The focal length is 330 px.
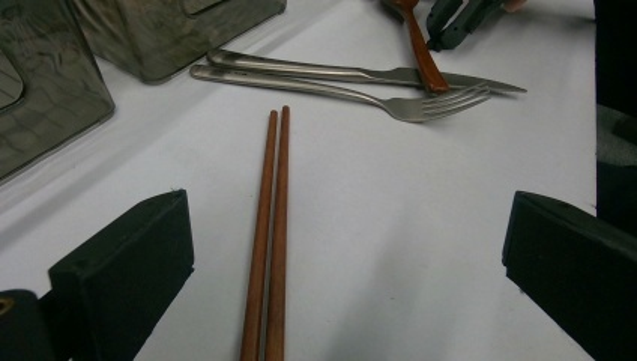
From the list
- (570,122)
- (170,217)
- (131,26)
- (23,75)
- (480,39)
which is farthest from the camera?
(480,39)

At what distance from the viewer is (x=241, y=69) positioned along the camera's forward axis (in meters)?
0.220

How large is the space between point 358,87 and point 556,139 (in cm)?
14.0

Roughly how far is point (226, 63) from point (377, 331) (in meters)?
0.186

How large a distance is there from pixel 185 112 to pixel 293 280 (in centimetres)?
12.1

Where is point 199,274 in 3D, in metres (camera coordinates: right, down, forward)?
(-0.050, 0.039, 0.136)

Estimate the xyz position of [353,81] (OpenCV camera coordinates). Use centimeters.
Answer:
(2.5, -7.0, 23.0)

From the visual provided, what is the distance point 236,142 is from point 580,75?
0.297 meters

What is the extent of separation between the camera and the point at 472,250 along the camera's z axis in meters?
0.159

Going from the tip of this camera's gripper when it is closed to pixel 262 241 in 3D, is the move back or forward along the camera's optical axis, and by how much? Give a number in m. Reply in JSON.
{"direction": "forward", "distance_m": 0.033}

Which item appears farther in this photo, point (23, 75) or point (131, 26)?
point (131, 26)

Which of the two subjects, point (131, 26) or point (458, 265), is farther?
point (131, 26)

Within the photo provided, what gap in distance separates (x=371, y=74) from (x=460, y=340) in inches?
6.81

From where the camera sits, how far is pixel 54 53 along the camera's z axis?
0.144 meters

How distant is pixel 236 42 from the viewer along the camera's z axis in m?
0.243

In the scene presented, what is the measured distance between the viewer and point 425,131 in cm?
20.9

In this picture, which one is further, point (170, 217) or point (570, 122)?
point (570, 122)

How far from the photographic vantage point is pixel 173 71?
20.9cm

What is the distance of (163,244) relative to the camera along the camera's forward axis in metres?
0.072

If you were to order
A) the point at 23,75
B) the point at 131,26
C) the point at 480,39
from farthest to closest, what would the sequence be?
the point at 480,39
the point at 131,26
the point at 23,75

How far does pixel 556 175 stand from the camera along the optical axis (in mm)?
199

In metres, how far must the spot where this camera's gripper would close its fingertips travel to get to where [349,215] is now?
0.051

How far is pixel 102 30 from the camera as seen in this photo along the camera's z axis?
0.190 meters

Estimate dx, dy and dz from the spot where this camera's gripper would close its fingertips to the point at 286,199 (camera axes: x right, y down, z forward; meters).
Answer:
(-0.026, 0.002, 0.049)

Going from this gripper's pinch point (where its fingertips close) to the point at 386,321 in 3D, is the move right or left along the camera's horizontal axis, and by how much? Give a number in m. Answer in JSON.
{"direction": "right", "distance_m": 0.018}

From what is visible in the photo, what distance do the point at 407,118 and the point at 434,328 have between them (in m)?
0.129

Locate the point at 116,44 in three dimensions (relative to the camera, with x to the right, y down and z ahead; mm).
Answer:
(-120, -81, 192)
